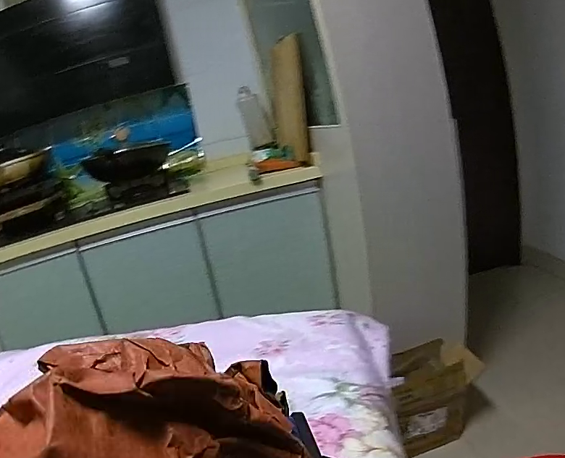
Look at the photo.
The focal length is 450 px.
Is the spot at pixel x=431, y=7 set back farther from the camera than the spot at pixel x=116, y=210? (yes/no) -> Yes.
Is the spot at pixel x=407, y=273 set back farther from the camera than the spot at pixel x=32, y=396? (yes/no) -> Yes.
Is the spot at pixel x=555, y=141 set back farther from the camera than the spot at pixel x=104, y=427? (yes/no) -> Yes.
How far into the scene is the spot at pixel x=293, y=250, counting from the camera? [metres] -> 1.38 metres.
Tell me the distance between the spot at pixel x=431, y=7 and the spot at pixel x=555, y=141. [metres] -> 0.89 metres.
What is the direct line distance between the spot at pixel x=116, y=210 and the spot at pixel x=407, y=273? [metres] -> 0.87 metres.
